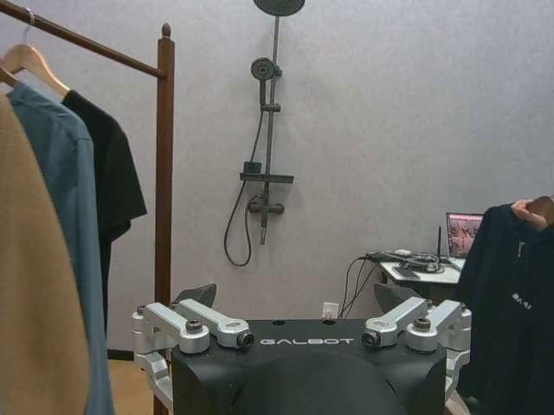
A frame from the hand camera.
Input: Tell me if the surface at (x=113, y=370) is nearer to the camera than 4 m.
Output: yes
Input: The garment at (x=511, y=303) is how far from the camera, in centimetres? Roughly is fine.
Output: It's about 100 cm away.
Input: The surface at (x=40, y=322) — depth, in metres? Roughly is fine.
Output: Looks like 0.46 m.
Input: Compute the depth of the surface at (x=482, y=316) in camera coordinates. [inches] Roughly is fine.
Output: About 44 in.
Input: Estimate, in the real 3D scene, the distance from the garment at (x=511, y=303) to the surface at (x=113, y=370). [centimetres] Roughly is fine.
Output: I'd say 192 cm.
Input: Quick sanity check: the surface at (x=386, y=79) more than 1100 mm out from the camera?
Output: yes
